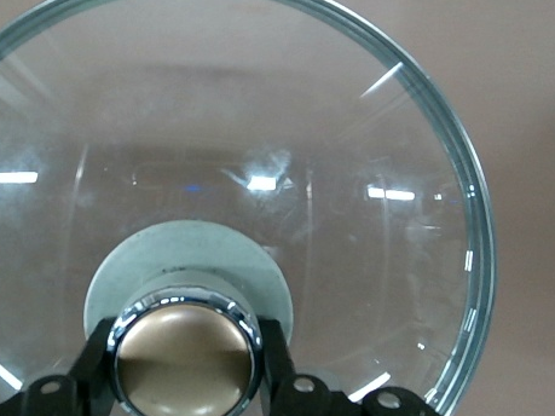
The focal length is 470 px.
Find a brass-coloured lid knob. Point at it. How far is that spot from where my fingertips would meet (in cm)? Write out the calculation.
Where the fingertips would meet: pixel (188, 344), depth ≈ 16.4 cm
Brass-coloured lid knob: pixel (183, 367), depth ≈ 12.9 cm
Forward = object depth − fingertip depth = 12.9 − 16.4 = -3.5 cm
Right of the fingertips ≈ 0.1 cm
Down from the fingertips ≈ -0.7 cm
Total distance = √(forward² + right² + down²) = √((-3.5)² + 0.1² + (-0.7)²) = 3.6 cm
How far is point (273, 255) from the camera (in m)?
0.29
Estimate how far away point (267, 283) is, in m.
0.15
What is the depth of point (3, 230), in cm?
21.2
